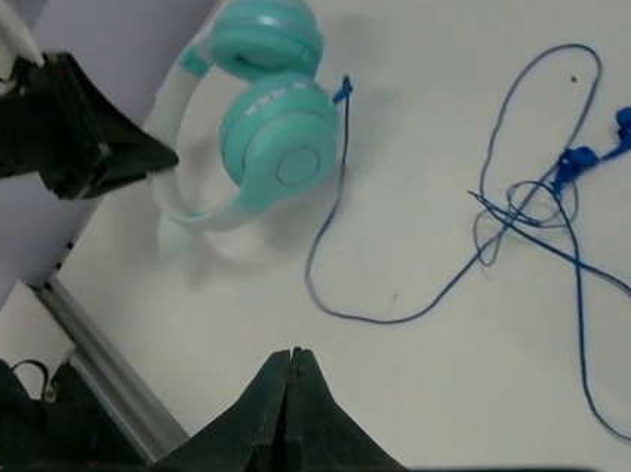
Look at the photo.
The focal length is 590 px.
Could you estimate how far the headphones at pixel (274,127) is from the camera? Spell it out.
Fifteen inches.
